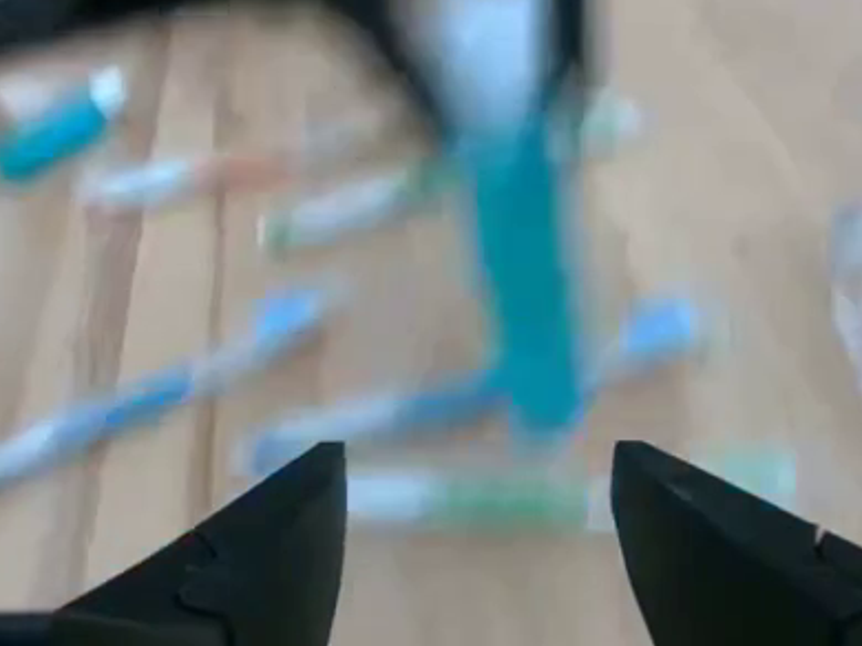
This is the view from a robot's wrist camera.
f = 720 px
(1) Along the gripper's pointing direction, how far is the fingertip plane from the toothbrush located at <290, 317>?
[a] 20 centimeters
[b] 11 centimeters
Solution: a
(2) left or right of the gripper, the toothbrush located at <290, 317>?
[a] left
[b] right
Solution: a
